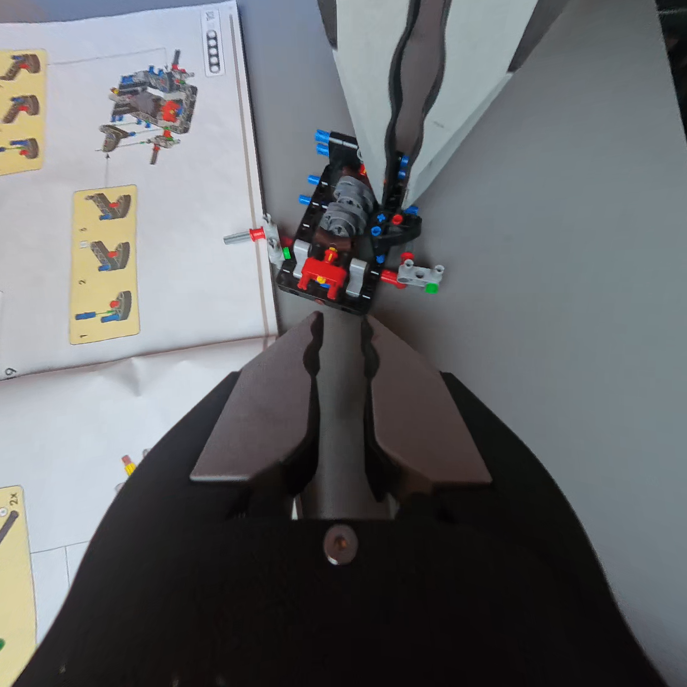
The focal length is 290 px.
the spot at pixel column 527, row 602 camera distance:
4.4cm
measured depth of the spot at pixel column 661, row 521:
14.7cm
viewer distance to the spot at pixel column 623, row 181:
18.6cm
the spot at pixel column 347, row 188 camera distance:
15.6cm
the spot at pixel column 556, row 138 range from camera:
19.3cm
